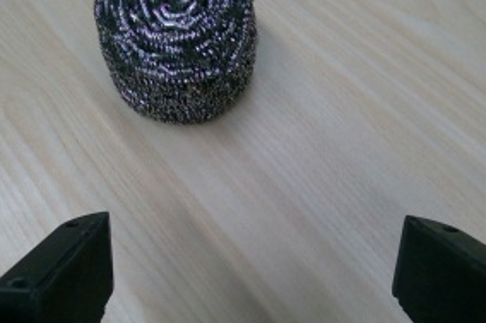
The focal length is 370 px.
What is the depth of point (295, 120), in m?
0.15
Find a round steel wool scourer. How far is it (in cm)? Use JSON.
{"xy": [178, 43], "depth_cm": 12.1}
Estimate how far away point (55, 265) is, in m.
0.07
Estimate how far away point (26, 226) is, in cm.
14.7
